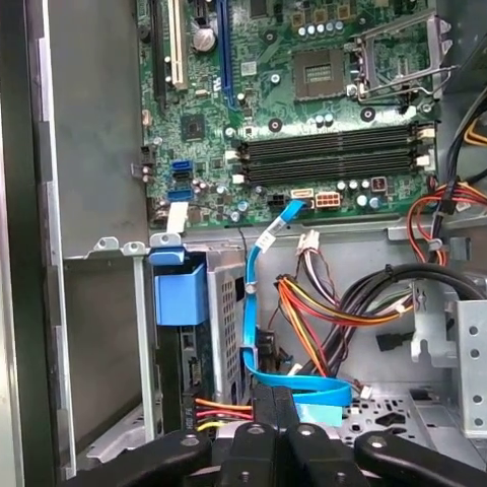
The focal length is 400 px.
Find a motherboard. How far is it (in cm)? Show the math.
Location: (277, 101)
Opposite edges: (142, 114), (435, 114)
Span in the image = 435 - 142 = 293 px
Physical span ≈ 24.1 cm
Depth = focal length · physical span / span in the image = 400 · 24.1 / 293 = 32.9 cm
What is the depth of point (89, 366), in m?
0.262
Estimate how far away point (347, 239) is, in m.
0.331
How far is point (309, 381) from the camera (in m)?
0.232
